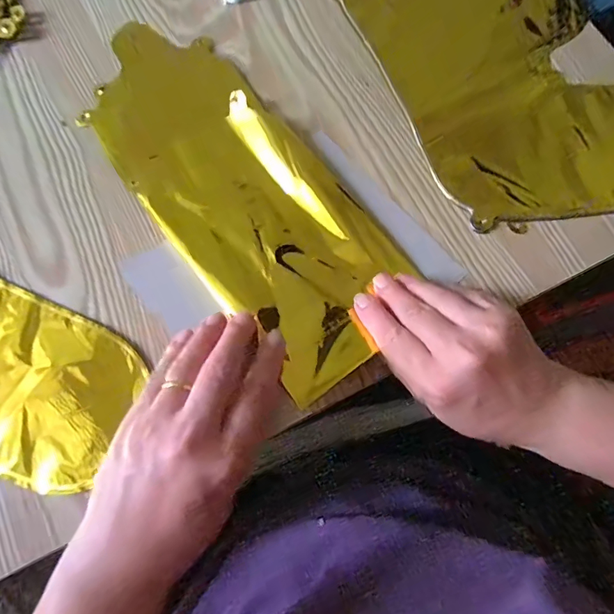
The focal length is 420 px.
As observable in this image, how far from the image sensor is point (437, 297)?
0.862 feet

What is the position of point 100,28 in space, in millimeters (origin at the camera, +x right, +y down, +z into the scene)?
(-179, -241, 366)

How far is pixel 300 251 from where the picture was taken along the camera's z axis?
0.303m

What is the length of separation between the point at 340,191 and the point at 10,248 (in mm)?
248

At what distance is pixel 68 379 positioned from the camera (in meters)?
0.283

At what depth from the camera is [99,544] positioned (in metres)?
0.193

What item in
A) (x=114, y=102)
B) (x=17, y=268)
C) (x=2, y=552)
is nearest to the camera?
(x=2, y=552)

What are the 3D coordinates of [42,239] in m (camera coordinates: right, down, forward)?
(-0.196, -0.050, 0.313)

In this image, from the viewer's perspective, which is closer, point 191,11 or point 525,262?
point 525,262

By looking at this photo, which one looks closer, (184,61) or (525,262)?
(525,262)

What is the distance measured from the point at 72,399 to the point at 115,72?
0.270m

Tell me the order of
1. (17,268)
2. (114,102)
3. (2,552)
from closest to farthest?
(2,552) → (17,268) → (114,102)

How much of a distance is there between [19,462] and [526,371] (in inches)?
12.20

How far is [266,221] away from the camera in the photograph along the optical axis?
0.309 m

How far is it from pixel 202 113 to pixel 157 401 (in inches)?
9.43

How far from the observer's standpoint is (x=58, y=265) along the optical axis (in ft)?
1.010

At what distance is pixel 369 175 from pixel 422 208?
0.049 meters

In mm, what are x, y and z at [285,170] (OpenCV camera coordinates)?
(-17, -104, 323)

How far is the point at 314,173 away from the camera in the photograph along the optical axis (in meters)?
0.327

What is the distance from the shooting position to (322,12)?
0.379 metres

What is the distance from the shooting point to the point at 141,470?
0.656 feet

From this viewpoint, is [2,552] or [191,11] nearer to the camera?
[2,552]
